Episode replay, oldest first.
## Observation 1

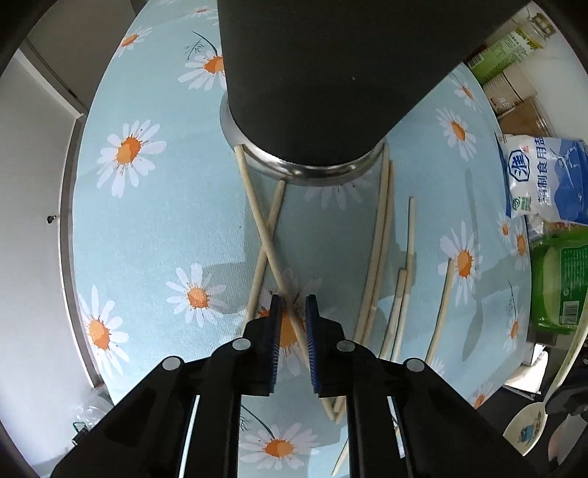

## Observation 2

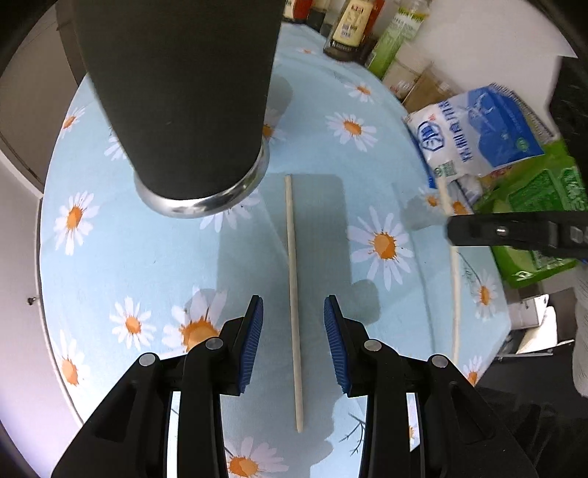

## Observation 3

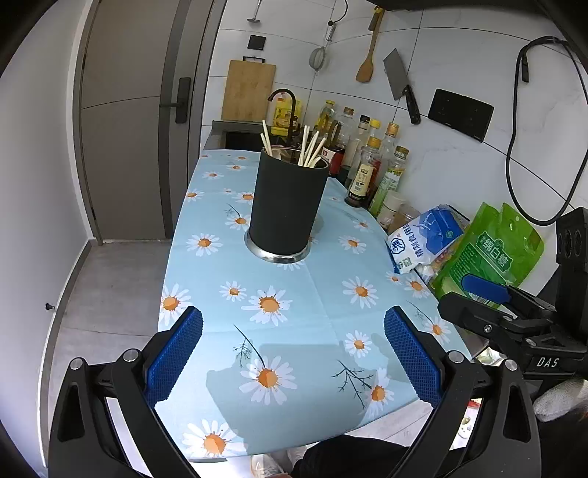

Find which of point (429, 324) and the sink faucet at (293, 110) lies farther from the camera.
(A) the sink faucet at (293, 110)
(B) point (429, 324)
A

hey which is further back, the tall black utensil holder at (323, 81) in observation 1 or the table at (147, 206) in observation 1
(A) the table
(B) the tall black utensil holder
A

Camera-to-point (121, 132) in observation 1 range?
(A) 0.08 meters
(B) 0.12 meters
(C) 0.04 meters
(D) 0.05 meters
B

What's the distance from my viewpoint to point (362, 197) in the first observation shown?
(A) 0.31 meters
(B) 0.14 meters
B

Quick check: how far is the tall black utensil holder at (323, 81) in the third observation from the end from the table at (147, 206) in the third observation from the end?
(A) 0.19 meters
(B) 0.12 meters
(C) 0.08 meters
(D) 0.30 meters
B

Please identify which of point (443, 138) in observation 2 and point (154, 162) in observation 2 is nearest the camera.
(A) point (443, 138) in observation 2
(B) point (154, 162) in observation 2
B

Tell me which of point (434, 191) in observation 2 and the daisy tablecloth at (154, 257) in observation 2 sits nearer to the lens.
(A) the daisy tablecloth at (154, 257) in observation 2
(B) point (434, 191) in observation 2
A

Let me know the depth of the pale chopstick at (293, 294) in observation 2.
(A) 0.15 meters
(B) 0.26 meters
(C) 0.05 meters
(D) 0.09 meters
A

